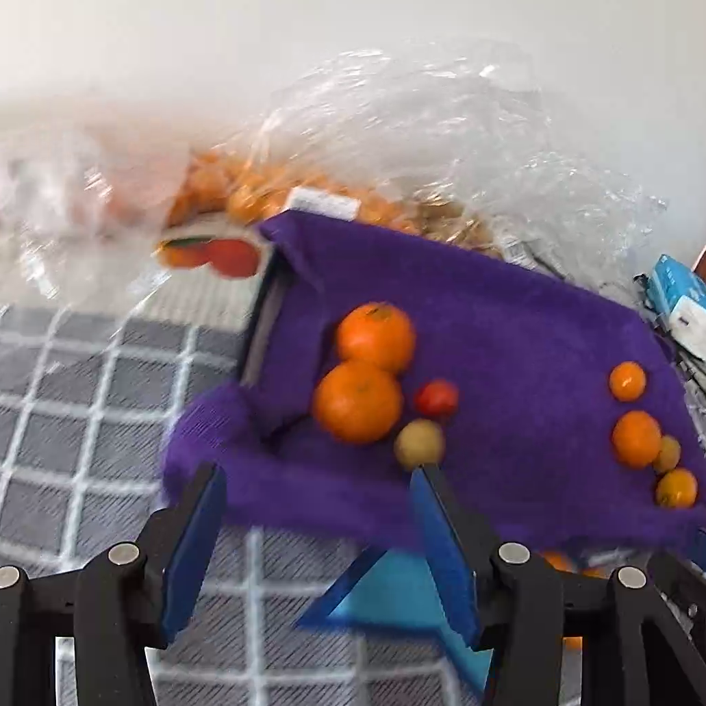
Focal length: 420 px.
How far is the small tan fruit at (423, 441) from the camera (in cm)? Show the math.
Physical span ≈ 2.5 cm
Edge pixels: (394, 450), (444, 436)
Span in pixels = √((444 - 394)² + (450 - 436)²) = 52 px
Distance = focal length × physical span / span in pixels = 420 × 2.5 / 52 = 20.2 cm
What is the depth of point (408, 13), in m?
0.279
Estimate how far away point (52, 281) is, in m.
0.219
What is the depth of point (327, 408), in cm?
19.3
